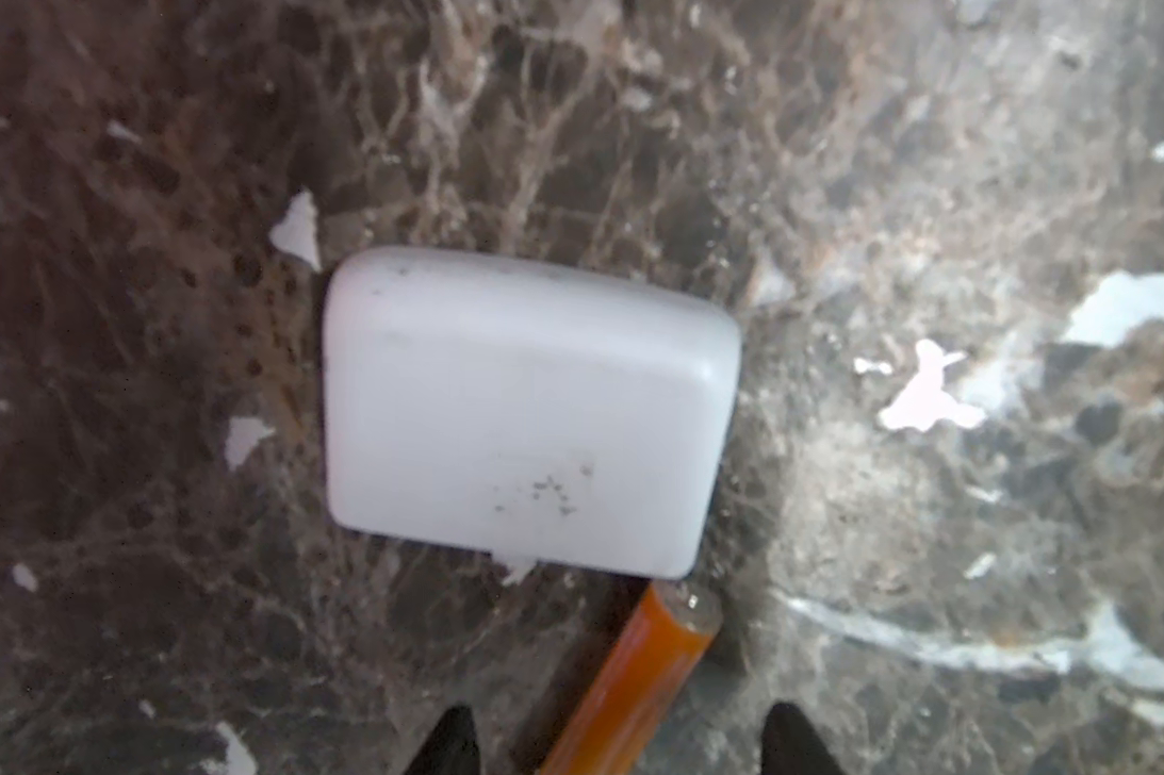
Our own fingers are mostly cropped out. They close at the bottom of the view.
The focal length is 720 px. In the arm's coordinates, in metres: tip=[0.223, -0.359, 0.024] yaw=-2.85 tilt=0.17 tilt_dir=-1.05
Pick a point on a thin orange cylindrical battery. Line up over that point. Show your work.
Thin orange cylindrical battery: at (675, 619)
Going straight down, the gripper lands at: (609, 718)
Error right in the image ≈ 0.009 m
Error up in the image ≈ 0.016 m
Image right, in the arm's axes = (cos(yaw), sin(yaw)) = (cos(-2.85), sin(-2.85)) = (-0.958, -0.287)
Image up, in the arm's axes = (-sin(yaw), cos(yaw)) = (0.287, -0.958)
Move = error right × image right + error up × image up = 0.009 × (-0.958, -0.287) + 0.016 × (0.287, -0.958) = (-0.004, -0.018) m
Goal = tip + move = (0.223, -0.359) + (-0.004, -0.018) = (0.219, -0.377) m
Distance to move = √((-0.004)² + (-0.018)²) = 0.018 m
Lined up before the move (within 0.02 m)? 0.018 < 0.02, so yes
